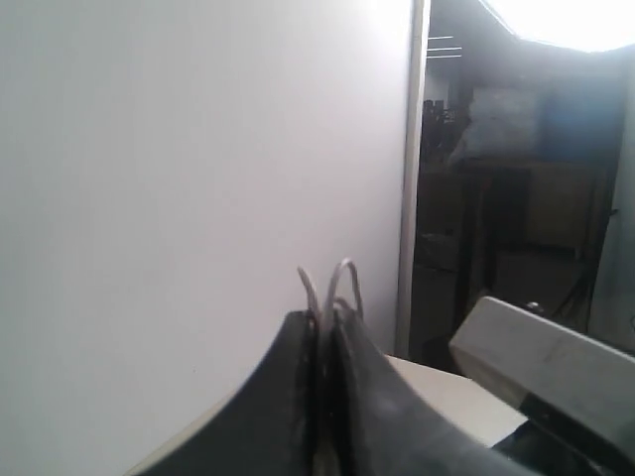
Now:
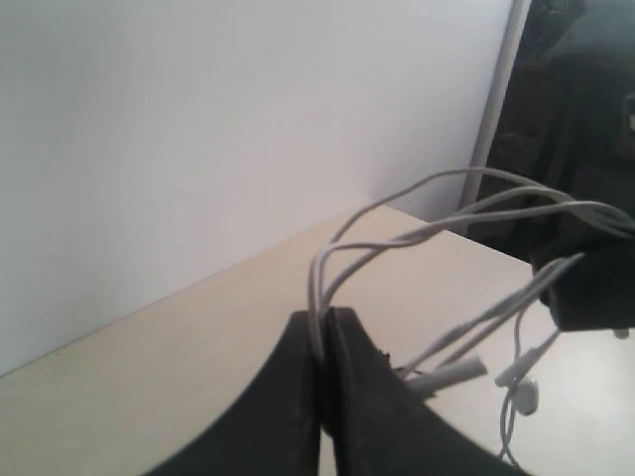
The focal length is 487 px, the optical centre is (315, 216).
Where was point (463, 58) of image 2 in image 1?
[354, 193]
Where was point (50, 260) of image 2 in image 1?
out of view
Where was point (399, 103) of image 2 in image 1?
[302, 244]
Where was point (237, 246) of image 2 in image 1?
[155, 427]
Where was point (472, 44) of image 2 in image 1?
[359, 180]
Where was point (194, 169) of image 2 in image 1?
[99, 359]
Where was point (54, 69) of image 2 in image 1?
out of view
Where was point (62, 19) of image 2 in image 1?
out of view
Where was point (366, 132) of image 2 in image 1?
[276, 277]
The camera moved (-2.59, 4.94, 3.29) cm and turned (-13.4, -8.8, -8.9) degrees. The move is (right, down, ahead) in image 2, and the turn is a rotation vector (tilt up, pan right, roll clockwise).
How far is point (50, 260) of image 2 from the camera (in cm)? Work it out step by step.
In image 1: out of view, so can't triangulate
Depth ≈ 50.5 cm
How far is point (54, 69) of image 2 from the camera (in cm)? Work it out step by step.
In image 1: out of view, so can't triangulate
Depth ≈ 44.1 cm
